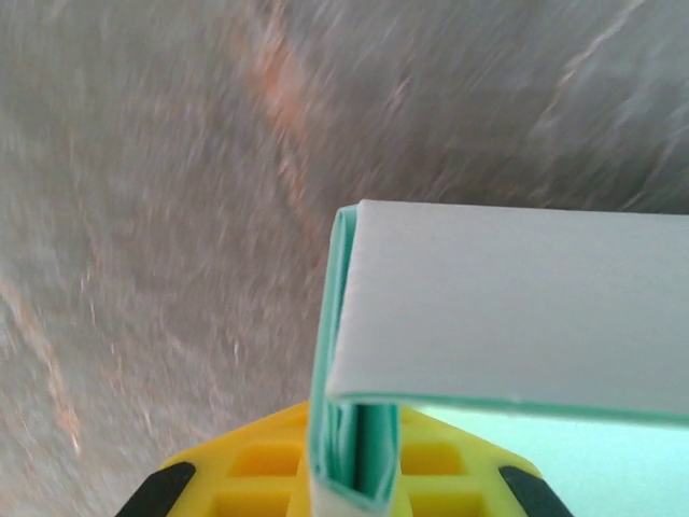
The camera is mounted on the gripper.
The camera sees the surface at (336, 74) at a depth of 7 cm.
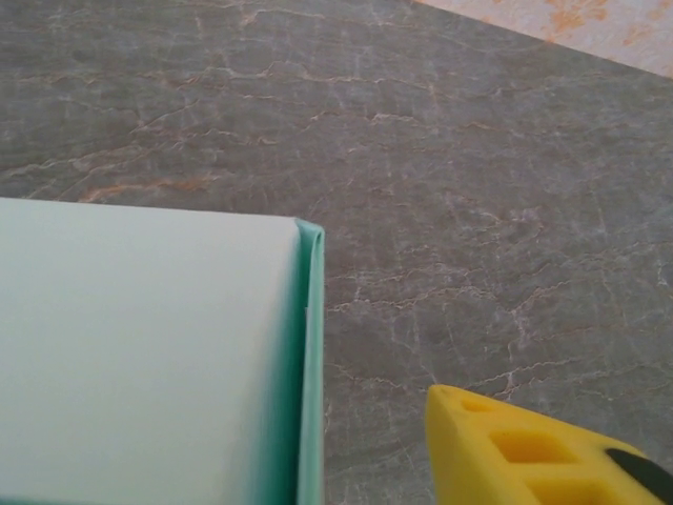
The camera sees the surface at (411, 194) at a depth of 31 cm.
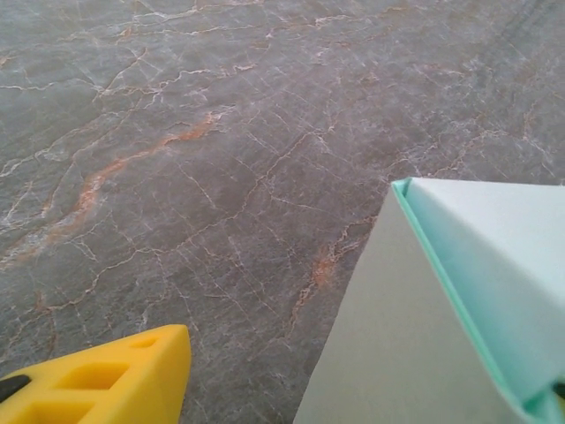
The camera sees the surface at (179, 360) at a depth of 9 cm.
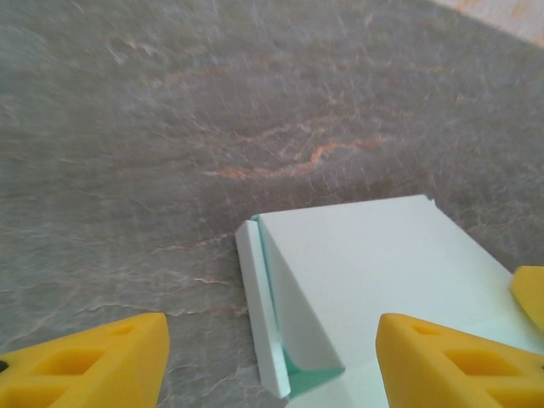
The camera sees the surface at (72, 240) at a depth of 21 cm.
